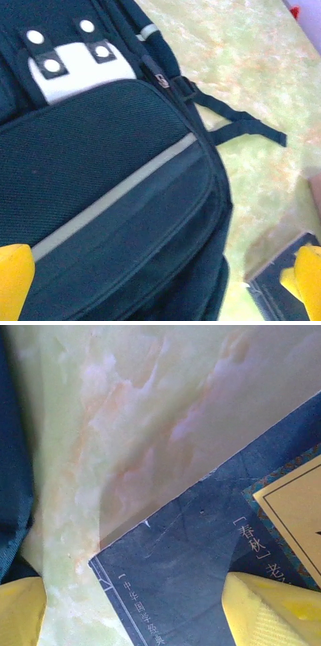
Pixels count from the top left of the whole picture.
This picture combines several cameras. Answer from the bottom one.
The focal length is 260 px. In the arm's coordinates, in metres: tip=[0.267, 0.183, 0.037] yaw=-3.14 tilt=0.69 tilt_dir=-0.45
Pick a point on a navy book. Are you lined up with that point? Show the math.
Navy book: at (196, 552)
Where the gripper would land, going straight down: (163, 565)
Offset right in the image ≈ 0.013 m
Offset up in the image ≈ 0.008 m
Image right, in the arm's axes = (cos(yaw), sin(yaw)) = (cos(-3.14), sin(-3.14)) = (-1.000, -0.002)
Image up, in the arm's axes = (-sin(yaw), cos(yaw)) = (0.002, -1.000)
Move = offset right × image right + offset up × image up = 0.013 × (-1.000, -0.002) + 0.008 × (0.002, -1.000) = (-0.013, -0.008) m
Target = tip + move = (0.267, 0.183) + (-0.013, -0.008) = (0.254, 0.175) m
Distance to move = √((-0.013)² + (-0.008)²) = 0.015 m
Lined up (within 0.02 m)? 0.015 < 0.02, so yes
